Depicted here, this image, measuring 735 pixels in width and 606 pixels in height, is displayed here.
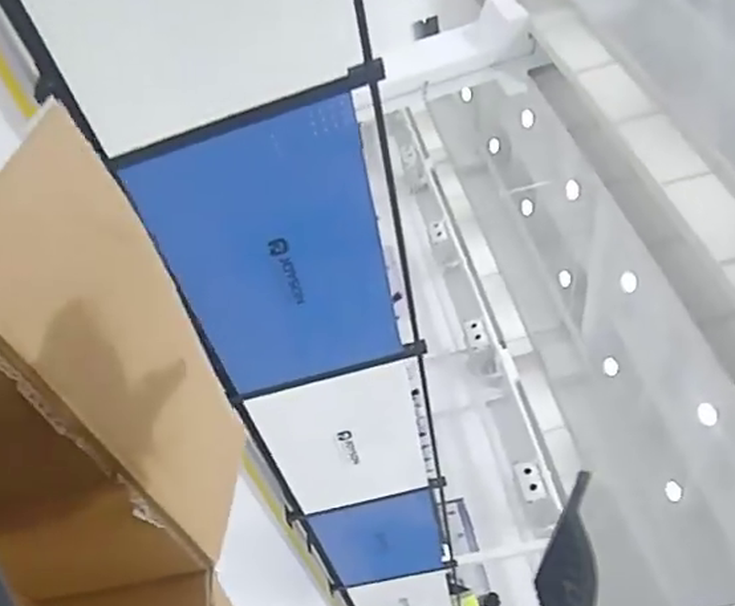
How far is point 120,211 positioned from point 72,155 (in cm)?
4.1

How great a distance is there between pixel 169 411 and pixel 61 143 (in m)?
0.166

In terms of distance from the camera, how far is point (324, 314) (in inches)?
120.94

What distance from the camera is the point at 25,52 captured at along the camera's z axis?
2.224m

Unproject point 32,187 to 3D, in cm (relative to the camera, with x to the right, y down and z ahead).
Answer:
(-15.4, -5.6, 28.8)

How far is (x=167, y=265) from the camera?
2.773 meters

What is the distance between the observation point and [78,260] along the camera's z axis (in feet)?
1.027

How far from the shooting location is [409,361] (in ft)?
11.139

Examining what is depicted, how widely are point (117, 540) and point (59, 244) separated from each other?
0.669 feet

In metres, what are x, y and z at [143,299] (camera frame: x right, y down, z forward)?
(-0.129, -0.004, 0.365)

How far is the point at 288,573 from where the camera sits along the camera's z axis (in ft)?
12.758

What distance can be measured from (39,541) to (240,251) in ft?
8.047

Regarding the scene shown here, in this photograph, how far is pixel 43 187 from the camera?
0.967 ft

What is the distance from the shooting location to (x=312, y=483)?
404.2 cm

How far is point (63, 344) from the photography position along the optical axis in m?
0.297

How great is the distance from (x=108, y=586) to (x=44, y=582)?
0.157ft

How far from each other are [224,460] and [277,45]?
208.5cm

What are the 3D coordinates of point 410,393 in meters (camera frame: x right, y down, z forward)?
(0.242, 0.493, 3.546)
